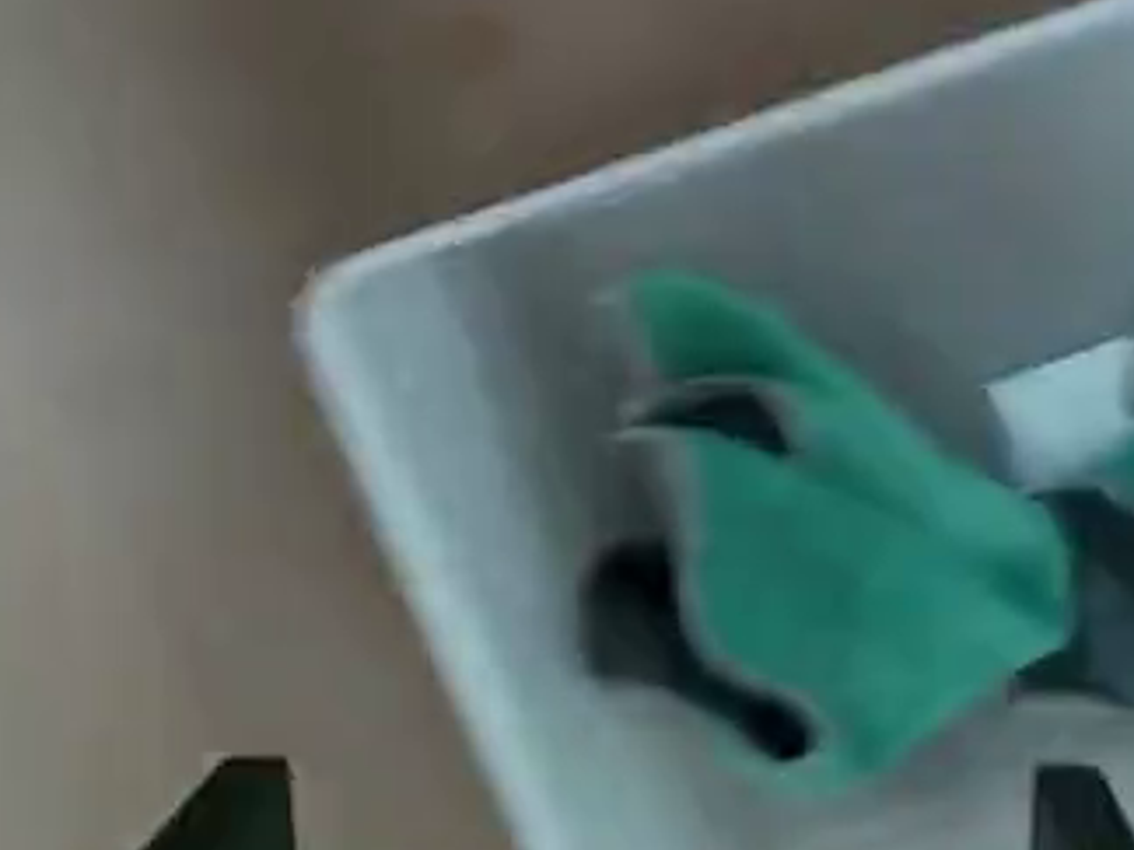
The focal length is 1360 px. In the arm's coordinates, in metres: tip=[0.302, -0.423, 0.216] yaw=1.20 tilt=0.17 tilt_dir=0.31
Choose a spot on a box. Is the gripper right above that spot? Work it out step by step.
Box: at (1086, 159)
Going straight down, the gripper lands at: (636, 334)
Error right in the image ≈ 0.122 m
Error up in the image ≈ 0.045 m
Image right, in the arm's axes = (cos(yaw), sin(yaw)) = (cos(1.20), sin(1.20)) = (0.362, 0.932)
Image up, in the arm's axes = (-sin(yaw), cos(yaw)) = (-0.932, 0.362)
Move = error right × image right + error up × image up = 0.122 × (0.362, 0.932) + 0.045 × (-0.932, 0.362) = (0.002, 0.130) m
Goal = tip + move = (0.302, -0.423) + (0.002, 0.130) = (0.304, -0.293) m
Length of the move = √(0.002² + 0.130²) = 0.130 m
Lined up (within 0.02 m)? 0.130 ≥ 0.02, so no
